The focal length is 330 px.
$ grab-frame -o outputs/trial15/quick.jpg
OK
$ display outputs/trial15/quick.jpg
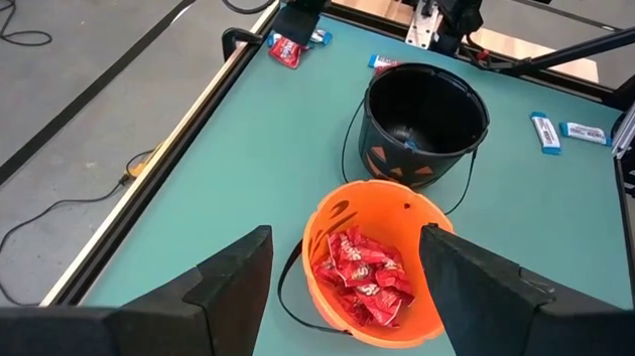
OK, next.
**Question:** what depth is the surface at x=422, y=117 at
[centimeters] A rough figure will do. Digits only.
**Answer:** 58

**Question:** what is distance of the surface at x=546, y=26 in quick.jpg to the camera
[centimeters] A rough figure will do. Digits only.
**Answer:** 222

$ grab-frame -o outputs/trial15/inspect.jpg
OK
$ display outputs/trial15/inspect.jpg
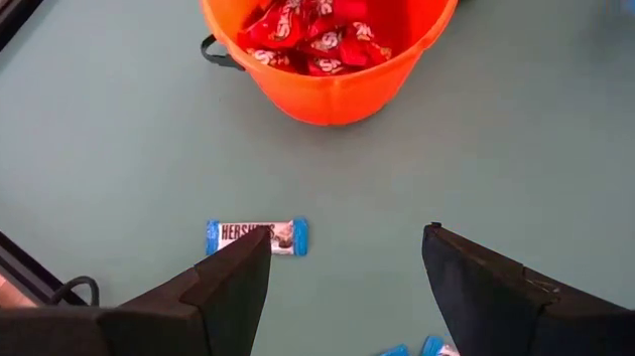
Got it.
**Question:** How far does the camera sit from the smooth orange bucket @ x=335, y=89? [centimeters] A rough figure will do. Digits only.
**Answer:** 20

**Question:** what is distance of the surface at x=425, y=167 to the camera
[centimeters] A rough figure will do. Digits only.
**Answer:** 32

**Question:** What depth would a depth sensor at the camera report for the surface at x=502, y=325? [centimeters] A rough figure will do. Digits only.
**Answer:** 7

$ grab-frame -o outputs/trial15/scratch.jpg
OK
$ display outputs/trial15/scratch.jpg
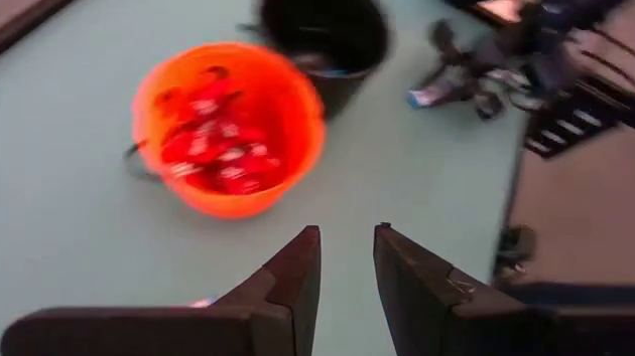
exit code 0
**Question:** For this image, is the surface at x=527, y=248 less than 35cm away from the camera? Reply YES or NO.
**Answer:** NO

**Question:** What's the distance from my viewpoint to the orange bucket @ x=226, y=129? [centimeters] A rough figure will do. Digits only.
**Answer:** 40

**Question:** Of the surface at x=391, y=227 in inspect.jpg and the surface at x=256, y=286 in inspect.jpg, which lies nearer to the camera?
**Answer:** surface at x=256, y=286 in inspect.jpg

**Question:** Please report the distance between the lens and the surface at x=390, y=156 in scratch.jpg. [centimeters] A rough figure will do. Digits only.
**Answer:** 51

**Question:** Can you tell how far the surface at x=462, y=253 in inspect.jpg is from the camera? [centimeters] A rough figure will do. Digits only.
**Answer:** 8

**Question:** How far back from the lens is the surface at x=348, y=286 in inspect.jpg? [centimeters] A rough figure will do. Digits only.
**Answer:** 30

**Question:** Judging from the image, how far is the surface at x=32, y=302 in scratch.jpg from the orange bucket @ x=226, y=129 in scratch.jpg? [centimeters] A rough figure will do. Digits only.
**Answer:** 27

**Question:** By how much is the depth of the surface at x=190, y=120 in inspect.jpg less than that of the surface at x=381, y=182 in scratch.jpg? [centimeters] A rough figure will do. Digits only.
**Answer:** 15

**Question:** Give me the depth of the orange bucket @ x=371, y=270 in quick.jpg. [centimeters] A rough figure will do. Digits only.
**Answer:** 42

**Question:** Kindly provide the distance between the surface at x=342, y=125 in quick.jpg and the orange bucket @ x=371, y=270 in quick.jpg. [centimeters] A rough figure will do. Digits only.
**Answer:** 28

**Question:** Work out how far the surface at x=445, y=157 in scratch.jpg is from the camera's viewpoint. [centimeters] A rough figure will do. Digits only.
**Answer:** 54

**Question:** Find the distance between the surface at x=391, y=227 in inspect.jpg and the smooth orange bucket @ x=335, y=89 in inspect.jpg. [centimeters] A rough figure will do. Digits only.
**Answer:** 16

